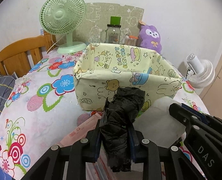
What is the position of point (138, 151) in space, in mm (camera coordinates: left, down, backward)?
(-22, 49, -66)

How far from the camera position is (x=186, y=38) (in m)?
0.542

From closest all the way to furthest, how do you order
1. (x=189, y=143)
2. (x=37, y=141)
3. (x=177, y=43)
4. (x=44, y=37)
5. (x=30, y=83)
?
(x=189, y=143)
(x=37, y=141)
(x=30, y=83)
(x=44, y=37)
(x=177, y=43)

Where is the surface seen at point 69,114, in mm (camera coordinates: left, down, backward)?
(87, 51, -192)

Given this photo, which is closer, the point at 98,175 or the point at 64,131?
the point at 98,175

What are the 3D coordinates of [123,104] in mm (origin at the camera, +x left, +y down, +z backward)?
(-13, 16, -106)

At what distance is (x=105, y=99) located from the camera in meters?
0.172

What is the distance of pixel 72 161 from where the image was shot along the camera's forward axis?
0.158ft

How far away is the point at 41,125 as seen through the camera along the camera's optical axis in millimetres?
161

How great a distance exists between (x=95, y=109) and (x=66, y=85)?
4.97 inches

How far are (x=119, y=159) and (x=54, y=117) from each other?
0.169 meters

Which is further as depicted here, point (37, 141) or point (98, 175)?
point (37, 141)

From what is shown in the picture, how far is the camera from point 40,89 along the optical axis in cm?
24.1

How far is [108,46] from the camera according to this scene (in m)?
0.250

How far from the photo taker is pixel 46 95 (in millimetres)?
224

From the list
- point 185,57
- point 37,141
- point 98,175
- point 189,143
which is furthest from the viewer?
point 185,57

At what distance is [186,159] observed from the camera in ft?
0.134

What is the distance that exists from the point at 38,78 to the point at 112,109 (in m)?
0.320

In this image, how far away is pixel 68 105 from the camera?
0.691ft

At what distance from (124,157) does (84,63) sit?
169 millimetres

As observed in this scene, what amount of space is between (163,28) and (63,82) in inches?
27.29

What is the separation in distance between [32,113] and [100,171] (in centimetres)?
19.9

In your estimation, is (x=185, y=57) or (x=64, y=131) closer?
(x=64, y=131)
